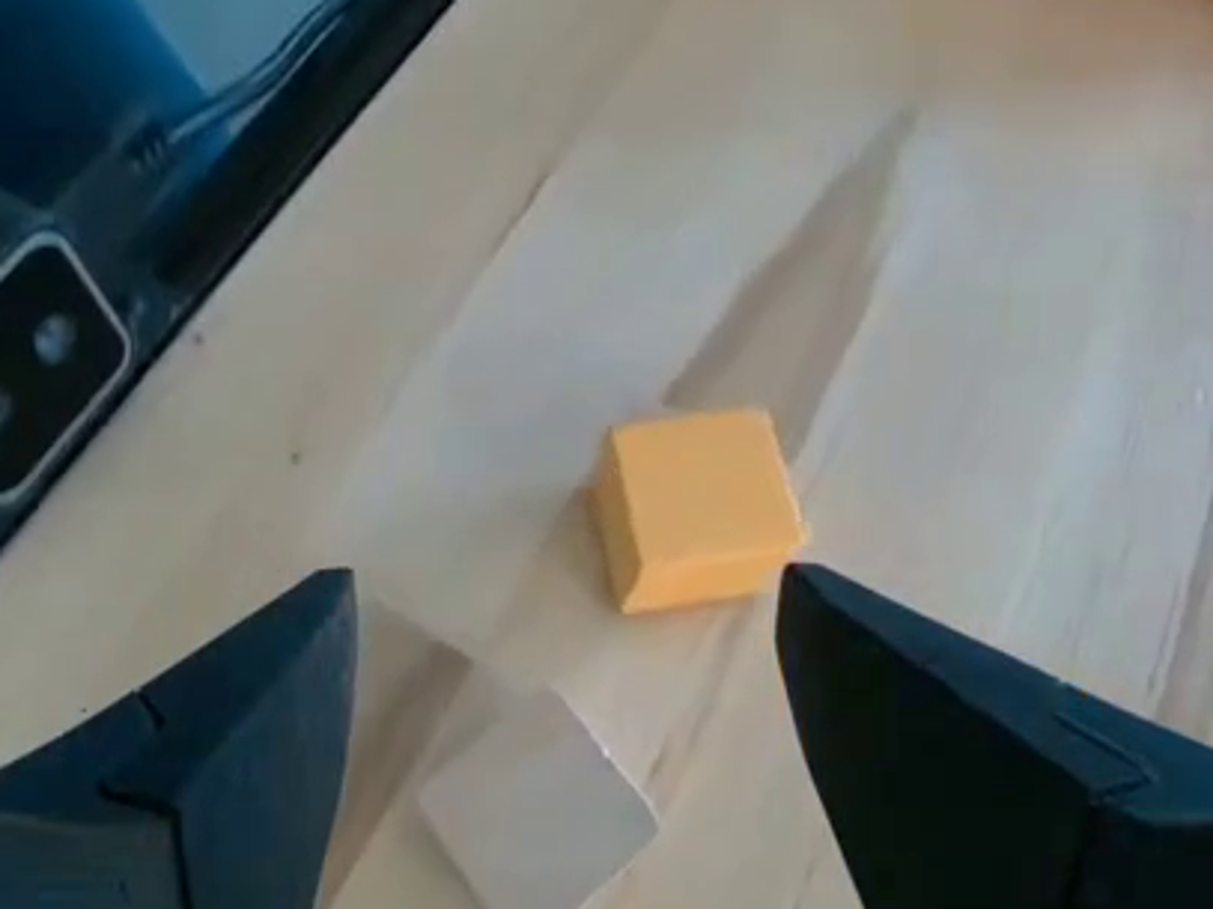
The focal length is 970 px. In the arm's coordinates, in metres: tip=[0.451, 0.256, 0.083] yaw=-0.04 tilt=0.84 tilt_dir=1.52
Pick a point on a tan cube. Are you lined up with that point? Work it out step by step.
Tan cube: at (534, 803)
Spot straight below the gripper: (549, 705)
Offset right in the image ≈ -0.002 m
Offset up in the image ≈ -0.015 m
Image right, in the arm's axes = (cos(yaw), sin(yaw)) = (cos(-0.04), sin(-0.04)) = (0.999, -0.040)
Image up, in the arm's axes = (-sin(yaw), cos(yaw)) = (0.040, 0.999)
Move = offset right × image right + offset up × image up = -0.002 × (0.999, -0.040) + (-0.015) × (0.040, 0.999) = (-0.003, -0.015) m
Target = tip + move = (0.451, 0.256) + (-0.003, -0.015) = (0.448, 0.241) m
Length of the move = √((-0.003)² + (-0.015)²) = 0.015 m
Lined up (within 0.02 m)? 0.015 < 0.02, so yes
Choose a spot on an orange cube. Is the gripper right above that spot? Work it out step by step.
Orange cube: at (698, 508)
Spot straight below the gripper: (549, 705)
Offset right in the image ≈ 0.028 m
Offset up in the image ≈ 0.035 m
Image right, in the arm's axes = (cos(yaw), sin(yaw)) = (cos(-0.04), sin(-0.04)) = (0.999, -0.040)
Image up, in the arm's axes = (-sin(yaw), cos(yaw)) = (0.040, 0.999)
Move = offset right × image right + offset up × image up = 0.028 × (0.999, -0.040) + 0.035 × (0.040, 0.999) = (0.029, 0.034) m
Target = tip + move = (0.451, 0.256) + (0.029, 0.034) = (0.480, 0.290) m
Length of the move = √(0.029² + 0.034²) = 0.045 m
Lined up (within 0.02 m)? 0.045 ≥ 0.02, so no
